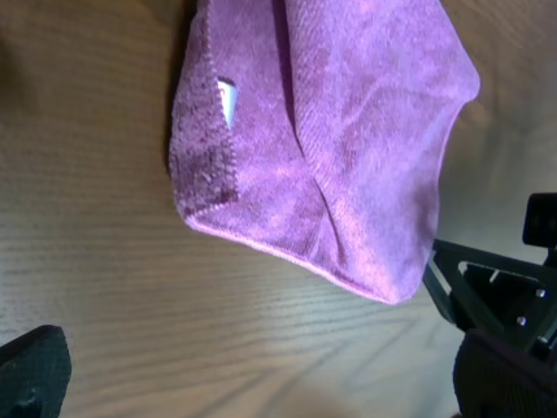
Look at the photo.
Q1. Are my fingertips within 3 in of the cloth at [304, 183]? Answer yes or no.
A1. No

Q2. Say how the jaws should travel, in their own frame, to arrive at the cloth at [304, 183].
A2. Right 1.0 in; down 0.8 in; forward 5.5 in

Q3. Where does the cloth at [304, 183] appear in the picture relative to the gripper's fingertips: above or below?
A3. Above

